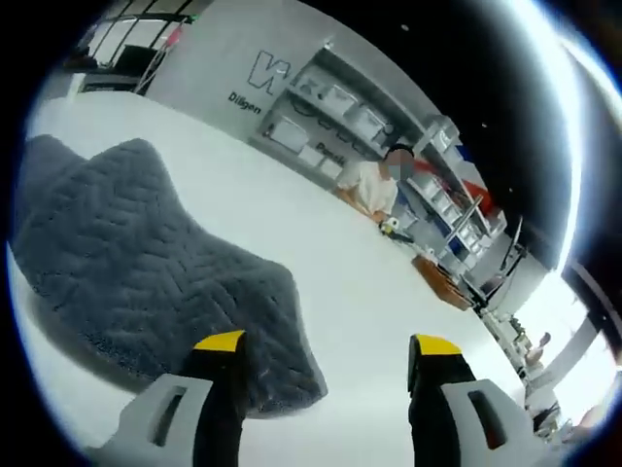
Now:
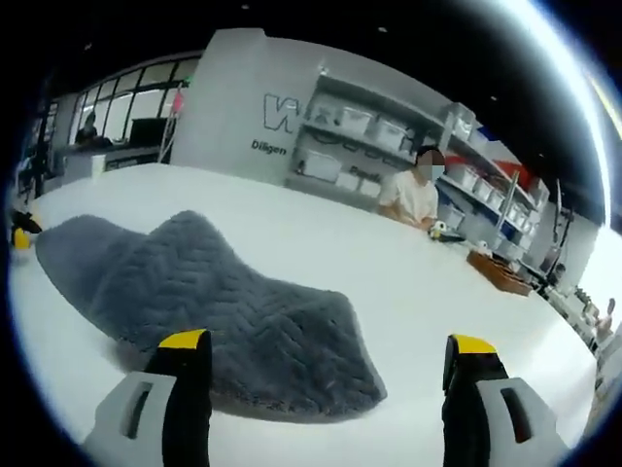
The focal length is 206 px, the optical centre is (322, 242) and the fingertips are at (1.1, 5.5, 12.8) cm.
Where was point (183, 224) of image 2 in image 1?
[130, 153]
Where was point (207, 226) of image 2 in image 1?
[155, 160]
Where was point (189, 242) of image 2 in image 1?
[131, 176]
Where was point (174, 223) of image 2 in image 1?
[122, 151]
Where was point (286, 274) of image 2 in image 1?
[228, 235]
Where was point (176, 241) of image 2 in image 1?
[116, 172]
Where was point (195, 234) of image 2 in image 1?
[139, 168]
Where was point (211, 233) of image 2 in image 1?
[156, 170]
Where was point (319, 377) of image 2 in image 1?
[252, 364]
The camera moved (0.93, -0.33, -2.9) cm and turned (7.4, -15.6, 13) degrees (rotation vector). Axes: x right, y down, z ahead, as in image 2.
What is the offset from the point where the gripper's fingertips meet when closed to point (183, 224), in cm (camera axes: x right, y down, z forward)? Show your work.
In image 1: (130, 153)
Lens distortion: too large to triangulate
Depth ≈ 18.2 cm
Right of the camera ≈ -14.8 cm
Down from the camera ≈ -1.9 cm
From the fingertips = (right, down, depth) - fingertips = (-14.8, -1.9, 18.2) - (1.1, 5.5, 12.8) = (-15.9, -7.4, 5.4) cm
Would closing now pinch that exact spot? no
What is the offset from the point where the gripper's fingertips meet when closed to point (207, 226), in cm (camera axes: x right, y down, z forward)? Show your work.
In image 1: (155, 160)
Lens distortion: too large to triangulate
Depth ≈ 20.4 cm
Right of the camera ≈ -12.8 cm
Down from the camera ≈ -1.8 cm
From the fingertips = (right, down, depth) - fingertips = (-12.8, -1.8, 20.4) - (1.1, 5.5, 12.8) = (-13.9, -7.3, 7.6) cm
Would closing now pinch that exact spot? no
